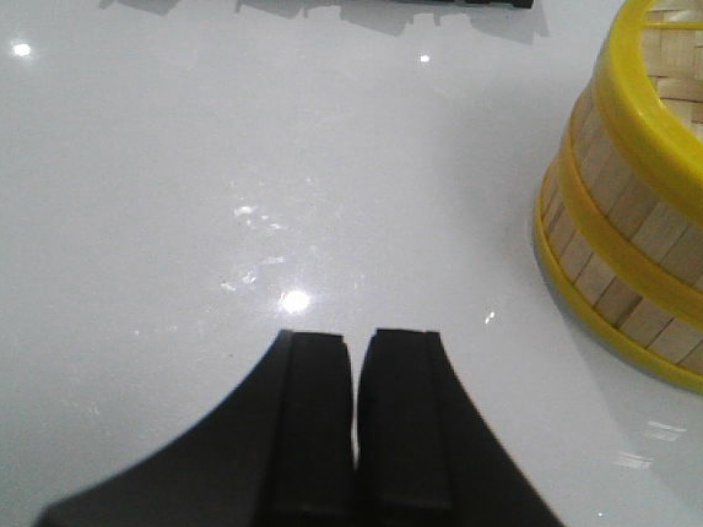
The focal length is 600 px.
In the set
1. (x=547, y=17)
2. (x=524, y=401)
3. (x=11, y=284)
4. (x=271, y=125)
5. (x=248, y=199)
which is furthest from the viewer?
(x=547, y=17)

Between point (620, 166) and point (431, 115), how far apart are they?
0.663 feet

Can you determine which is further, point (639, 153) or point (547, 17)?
point (547, 17)

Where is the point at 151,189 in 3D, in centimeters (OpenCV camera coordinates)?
(-13.8, -5.1, 41.6)

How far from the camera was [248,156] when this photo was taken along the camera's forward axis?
43.9cm

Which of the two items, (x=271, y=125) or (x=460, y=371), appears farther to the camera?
(x=271, y=125)

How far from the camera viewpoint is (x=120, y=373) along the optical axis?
0.341m

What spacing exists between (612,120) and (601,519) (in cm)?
20.1

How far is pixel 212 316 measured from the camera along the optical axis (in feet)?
1.192

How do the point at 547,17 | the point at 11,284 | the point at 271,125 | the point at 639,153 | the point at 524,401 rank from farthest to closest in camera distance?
the point at 547,17, the point at 271,125, the point at 11,284, the point at 524,401, the point at 639,153

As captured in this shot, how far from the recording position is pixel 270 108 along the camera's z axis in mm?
470

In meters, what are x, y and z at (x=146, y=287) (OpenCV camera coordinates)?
(-0.126, 0.015, 0.372)

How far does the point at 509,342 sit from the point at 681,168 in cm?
14.2

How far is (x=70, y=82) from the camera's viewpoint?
18.75 inches

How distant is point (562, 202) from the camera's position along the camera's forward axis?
36.4 cm

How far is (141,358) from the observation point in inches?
13.62

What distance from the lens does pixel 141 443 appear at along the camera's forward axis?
320 mm

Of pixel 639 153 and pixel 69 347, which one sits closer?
pixel 639 153

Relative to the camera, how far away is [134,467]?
0.072 m

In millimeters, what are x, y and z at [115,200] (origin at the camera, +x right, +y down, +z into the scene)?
(-159, -43, 409)

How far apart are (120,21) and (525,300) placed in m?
0.418

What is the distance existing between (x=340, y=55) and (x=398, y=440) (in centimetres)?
47.9

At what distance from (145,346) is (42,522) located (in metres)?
0.301
